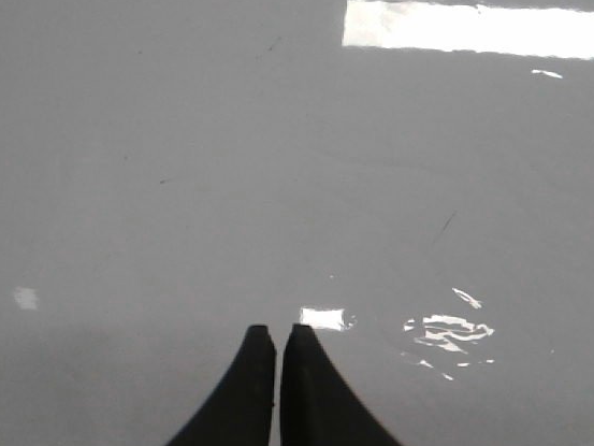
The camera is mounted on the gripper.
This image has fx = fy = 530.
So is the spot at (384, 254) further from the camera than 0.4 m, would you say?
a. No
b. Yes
a

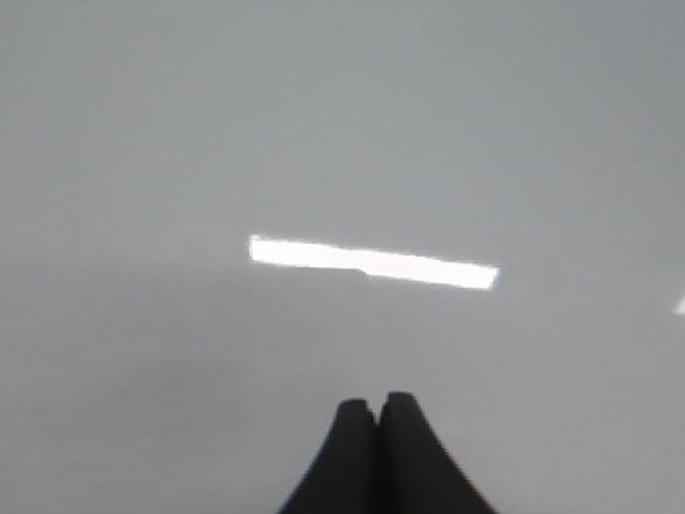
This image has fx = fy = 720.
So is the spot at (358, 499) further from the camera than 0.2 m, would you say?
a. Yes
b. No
b

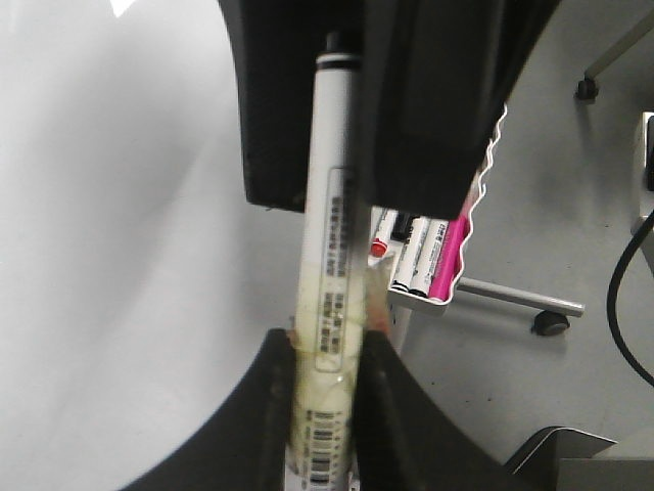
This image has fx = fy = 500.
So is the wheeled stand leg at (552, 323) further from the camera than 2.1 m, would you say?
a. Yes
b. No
b

